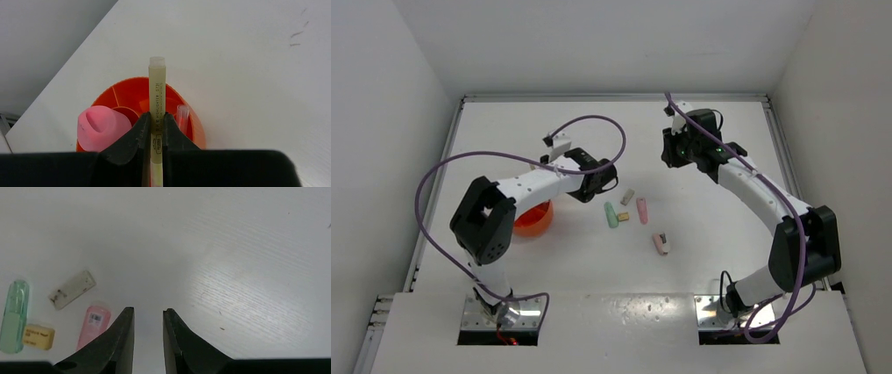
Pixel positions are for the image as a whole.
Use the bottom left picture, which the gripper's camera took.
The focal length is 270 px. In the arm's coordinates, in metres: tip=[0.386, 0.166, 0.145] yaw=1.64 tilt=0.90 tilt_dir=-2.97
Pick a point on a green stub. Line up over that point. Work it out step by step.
Green stub: pixel (13, 325)
Where the gripper would land: (166, 299)
Error right in the picture ≈ -0.177 m
Error up in the picture ≈ -0.030 m
Picture right, in the arm's axes = (cos(yaw), sin(yaw)) = (cos(1.64), sin(1.64)) = (-0.069, 0.998)
Picture up, in the arm's axes = (-sin(yaw), cos(yaw)) = (-0.998, -0.069)
Move = error right × picture right + error up × picture up = -0.177 × (-0.069, 0.998) + (-0.030) × (-0.998, -0.069) = (0.042, -0.175) m
Target = tip + move = (0.386, 0.166) + (0.042, -0.175) = (0.428, -0.009) m
Length of the move = √(0.042² + (-0.175)²) = 0.180 m
Lined up before moving (within 0.02 m)? 0.180 ≥ 0.02, so no
